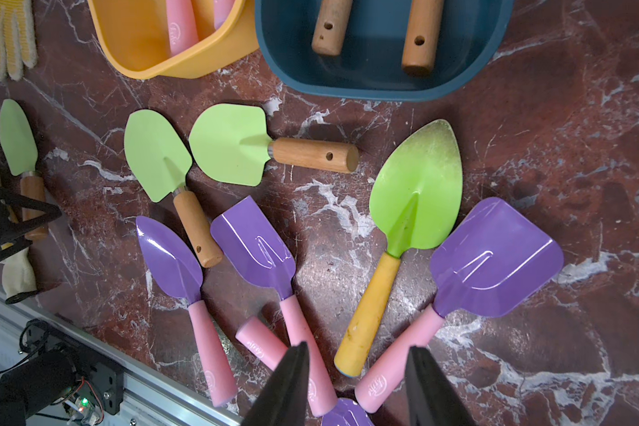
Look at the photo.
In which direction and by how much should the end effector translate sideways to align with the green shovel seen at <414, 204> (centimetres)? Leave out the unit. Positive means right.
4.8

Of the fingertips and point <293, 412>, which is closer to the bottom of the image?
point <293, 412>

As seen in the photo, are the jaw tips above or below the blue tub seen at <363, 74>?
below

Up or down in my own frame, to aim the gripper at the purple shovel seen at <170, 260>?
down

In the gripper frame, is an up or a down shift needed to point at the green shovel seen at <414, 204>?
down

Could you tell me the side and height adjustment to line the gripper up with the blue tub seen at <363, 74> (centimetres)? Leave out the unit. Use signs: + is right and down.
(0.4, -5.3)

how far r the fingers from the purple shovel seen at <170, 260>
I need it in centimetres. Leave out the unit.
33.5

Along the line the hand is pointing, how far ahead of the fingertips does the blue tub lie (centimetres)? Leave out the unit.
20.5

